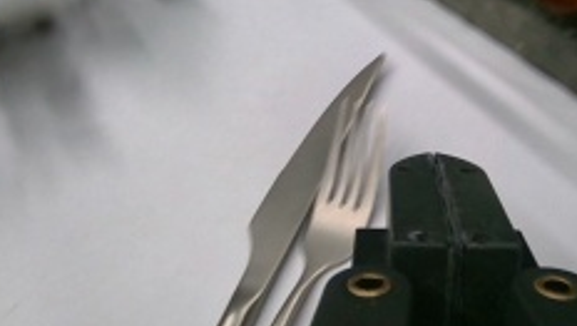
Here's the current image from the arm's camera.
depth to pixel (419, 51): 9.7 inches
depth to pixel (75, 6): 14.7 inches
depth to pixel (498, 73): 8.7 inches
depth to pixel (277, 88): 10.3 inches
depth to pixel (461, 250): 2.7 inches
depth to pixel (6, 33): 14.9 inches
